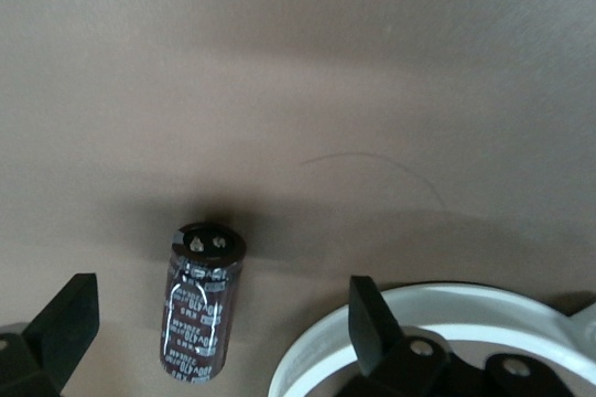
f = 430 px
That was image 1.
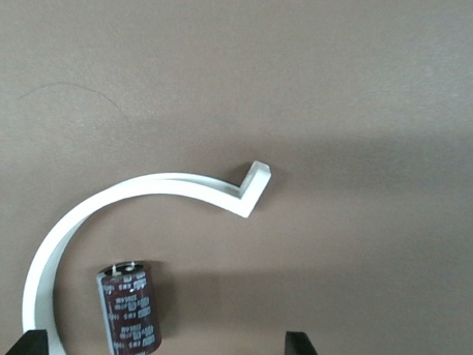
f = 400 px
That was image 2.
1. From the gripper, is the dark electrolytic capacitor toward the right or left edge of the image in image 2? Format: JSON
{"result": "left"}
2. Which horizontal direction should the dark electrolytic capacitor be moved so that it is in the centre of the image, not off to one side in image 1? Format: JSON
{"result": "right"}
